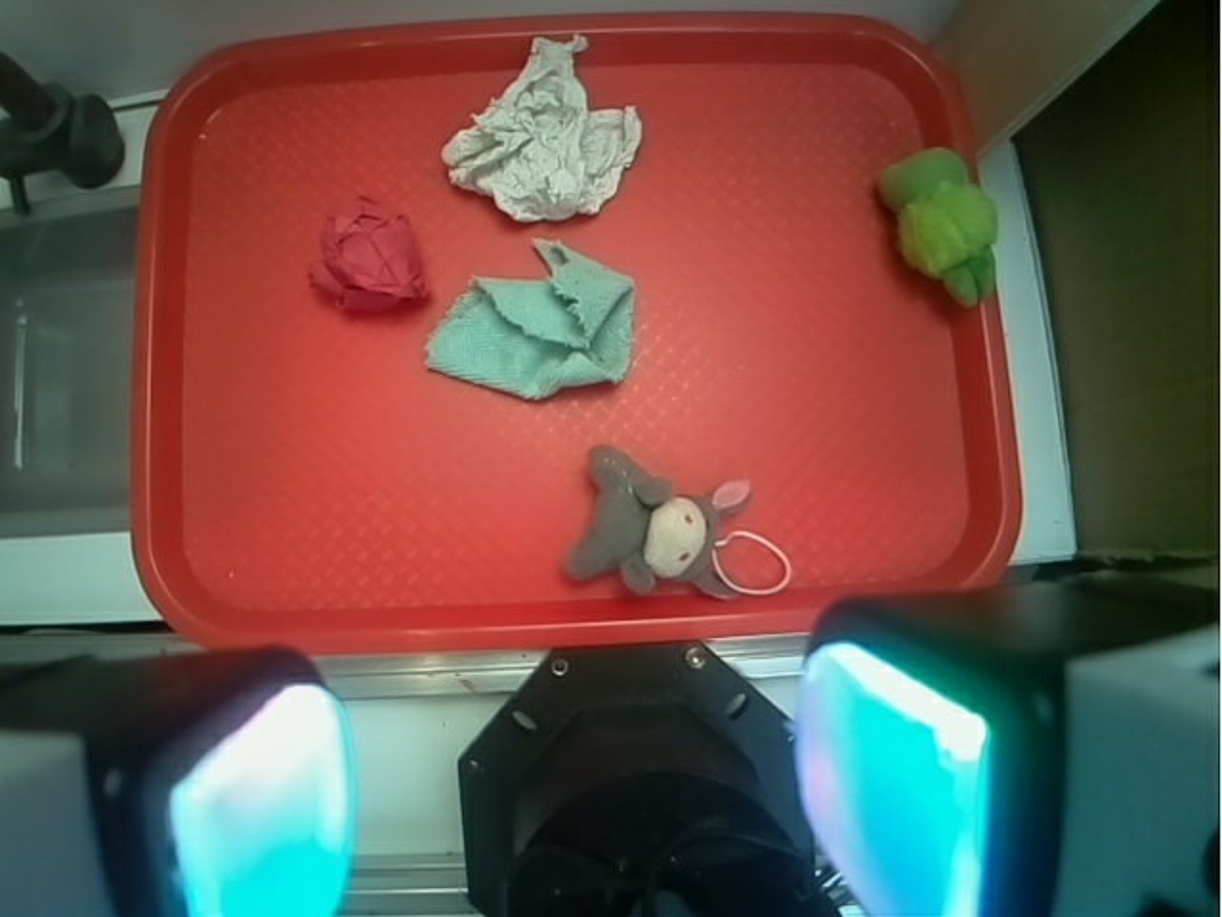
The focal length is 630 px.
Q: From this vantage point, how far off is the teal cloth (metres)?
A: 0.26 m
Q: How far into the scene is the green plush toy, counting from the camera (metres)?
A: 0.26 m
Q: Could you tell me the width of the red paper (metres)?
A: 0.05 m
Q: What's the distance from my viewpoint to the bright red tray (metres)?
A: 0.28 m
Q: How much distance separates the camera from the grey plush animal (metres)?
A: 0.25 m
